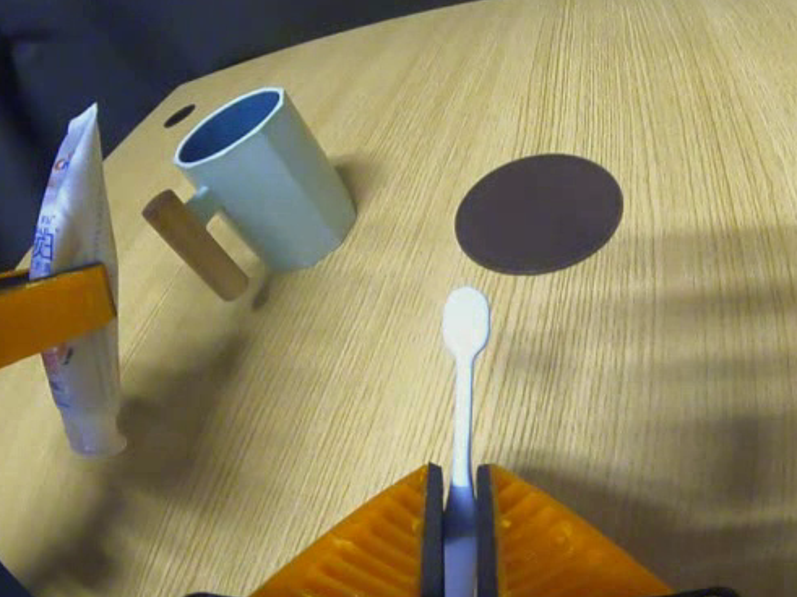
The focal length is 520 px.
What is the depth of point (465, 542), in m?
0.113
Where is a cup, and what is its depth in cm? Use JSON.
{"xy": [255, 163], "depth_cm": 24.0}
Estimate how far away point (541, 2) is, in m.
0.475
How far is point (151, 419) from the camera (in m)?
0.242
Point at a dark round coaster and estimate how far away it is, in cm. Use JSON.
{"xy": [536, 219], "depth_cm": 25.4}
